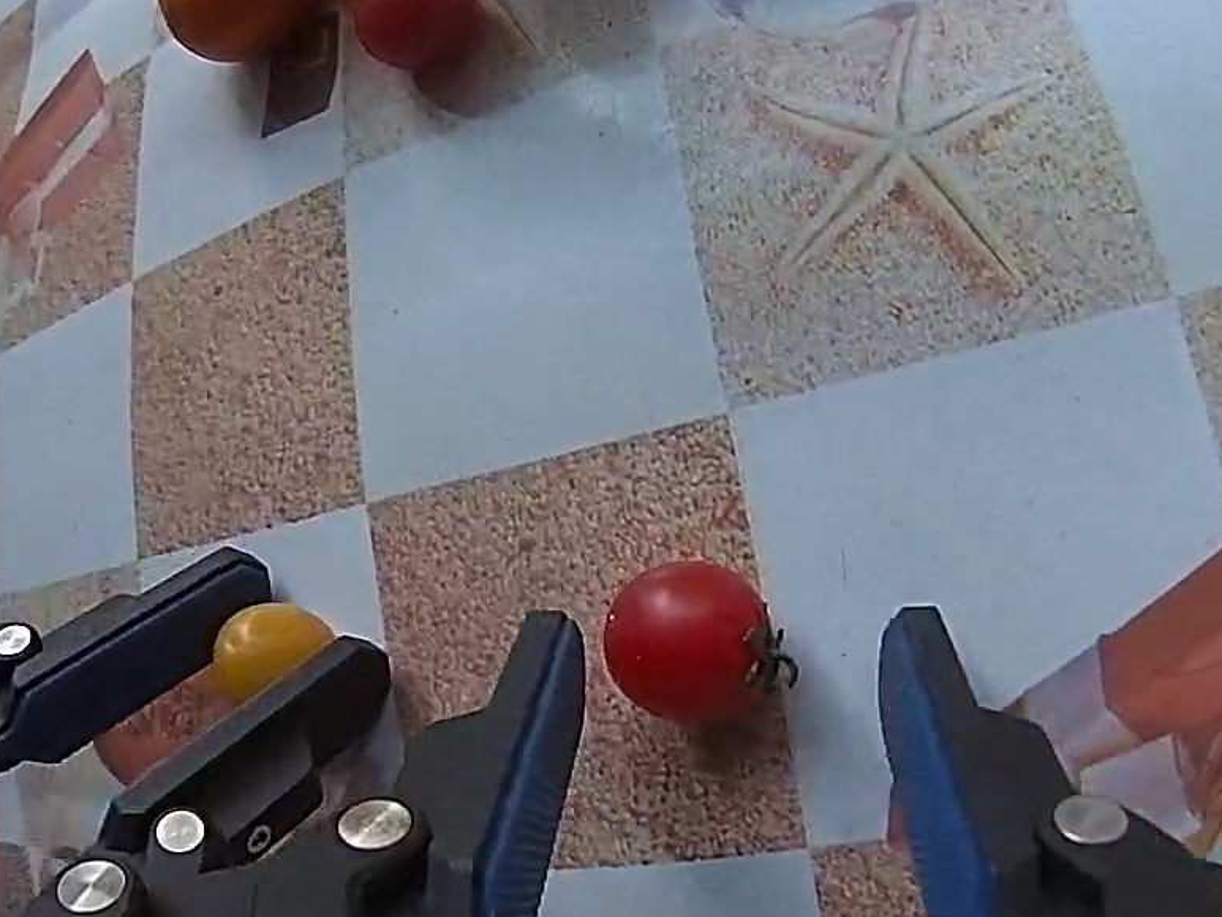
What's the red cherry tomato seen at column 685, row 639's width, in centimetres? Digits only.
2.2
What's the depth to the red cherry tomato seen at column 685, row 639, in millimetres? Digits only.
119
